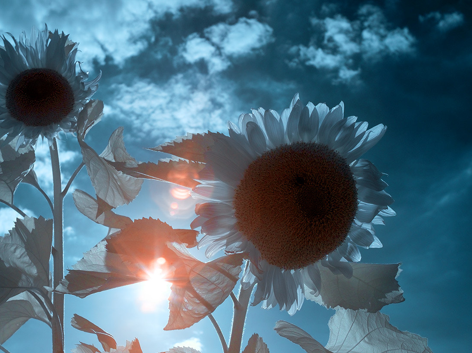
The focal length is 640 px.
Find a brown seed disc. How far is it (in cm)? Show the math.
Position in the image: (297, 204)
Edge pixels: (263, 257), (331, 149)
Size in the image = √((331 − 263)² + (257 − 149)²) = 128 px
Real size ≈ 13.1 cm
Distance from the camera = focal length × real size / size in the image = 640 × 13.1 / 128 = 65.5 cm
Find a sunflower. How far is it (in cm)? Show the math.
Position in the image: (292, 199)
Edge pixels: (252, 304), (340, 102)
Size in the image = √((340 − 252)² + (304 − 102)²) = 220 px
Real size ≈ 23.1 cm
Distance from the camera = focal length × real size / size in the image = 640 × 23.1 / 220 = 67.2 cm
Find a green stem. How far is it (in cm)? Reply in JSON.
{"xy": [57, 253], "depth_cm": 90.3}
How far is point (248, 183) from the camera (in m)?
0.66
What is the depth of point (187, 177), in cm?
70.0
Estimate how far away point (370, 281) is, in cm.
69.0
